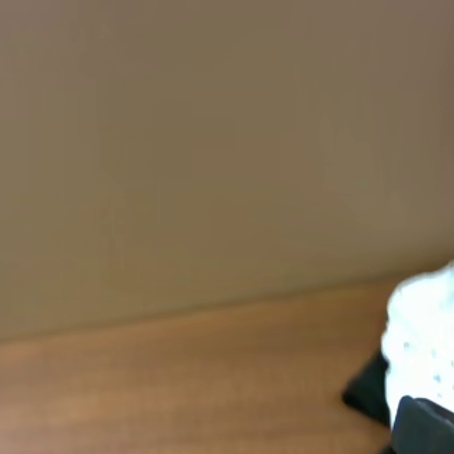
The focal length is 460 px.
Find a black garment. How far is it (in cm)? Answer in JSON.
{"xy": [363, 397], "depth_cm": 43.5}
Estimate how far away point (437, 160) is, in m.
0.532
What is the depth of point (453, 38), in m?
0.462
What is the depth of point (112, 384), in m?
0.569
